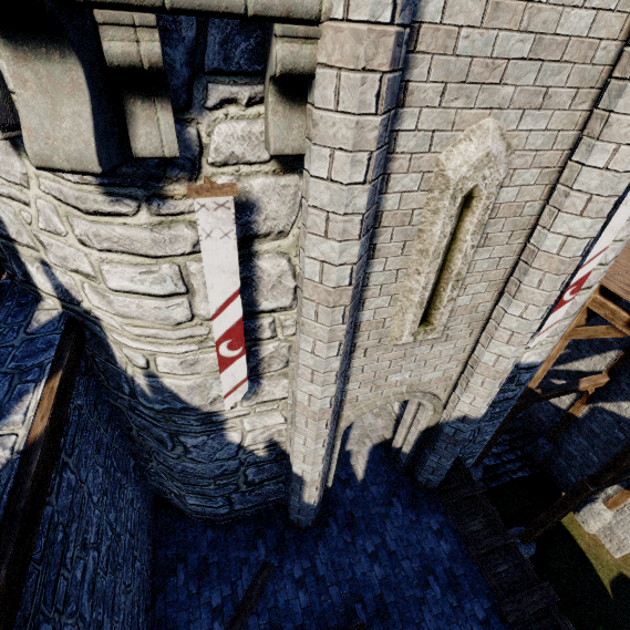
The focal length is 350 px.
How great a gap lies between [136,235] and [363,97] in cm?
219

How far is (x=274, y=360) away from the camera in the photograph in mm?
4633

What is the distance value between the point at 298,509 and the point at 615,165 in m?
6.90

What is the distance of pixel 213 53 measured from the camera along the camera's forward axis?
247cm

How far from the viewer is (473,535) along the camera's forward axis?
7.41 metres

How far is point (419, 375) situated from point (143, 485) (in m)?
5.60

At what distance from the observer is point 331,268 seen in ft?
10.7

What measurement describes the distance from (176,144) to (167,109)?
23 cm

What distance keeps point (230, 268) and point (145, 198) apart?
35.2 inches

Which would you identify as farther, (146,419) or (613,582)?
(613,582)

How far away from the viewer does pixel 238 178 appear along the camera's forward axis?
3.06 metres

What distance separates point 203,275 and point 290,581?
244 inches

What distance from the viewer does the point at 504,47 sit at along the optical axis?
299cm

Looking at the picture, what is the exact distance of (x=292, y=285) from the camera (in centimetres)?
395

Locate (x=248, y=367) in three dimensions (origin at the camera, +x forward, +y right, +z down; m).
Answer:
(4.57, -0.86, 0.67)

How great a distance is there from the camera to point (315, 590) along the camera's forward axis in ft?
21.3

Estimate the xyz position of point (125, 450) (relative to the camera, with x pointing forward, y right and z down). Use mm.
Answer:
(6008, -3226, 2300)

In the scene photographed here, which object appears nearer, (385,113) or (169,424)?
(385,113)

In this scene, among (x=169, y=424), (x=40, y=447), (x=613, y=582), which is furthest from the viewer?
(x=613, y=582)

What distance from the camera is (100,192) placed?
9.55 feet

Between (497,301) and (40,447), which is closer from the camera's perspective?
(40,447)

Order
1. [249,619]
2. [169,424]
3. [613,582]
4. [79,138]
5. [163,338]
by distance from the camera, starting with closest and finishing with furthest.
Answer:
1. [79,138]
2. [163,338]
3. [169,424]
4. [249,619]
5. [613,582]

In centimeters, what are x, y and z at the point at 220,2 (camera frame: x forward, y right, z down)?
(200, -53, -177)
